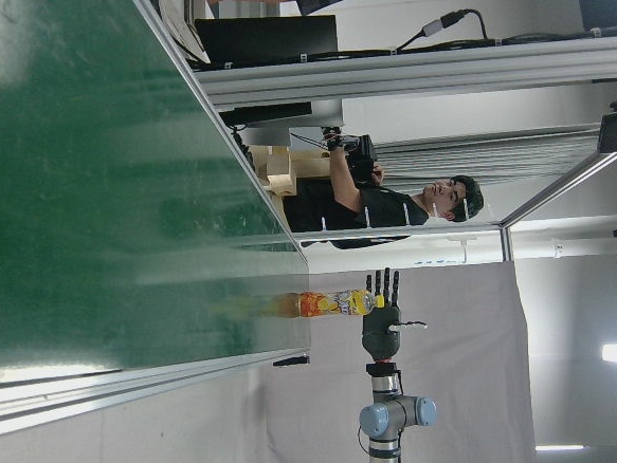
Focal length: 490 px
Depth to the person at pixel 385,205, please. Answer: 2.19 meters
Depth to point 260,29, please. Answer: 1.36 meters
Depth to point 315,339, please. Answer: 1.88 meters
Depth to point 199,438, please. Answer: 1.05 meters
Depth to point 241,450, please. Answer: 1.43 meters
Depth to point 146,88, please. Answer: 0.34 meters
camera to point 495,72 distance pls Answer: 0.73 meters
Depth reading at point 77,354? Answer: 0.24 meters
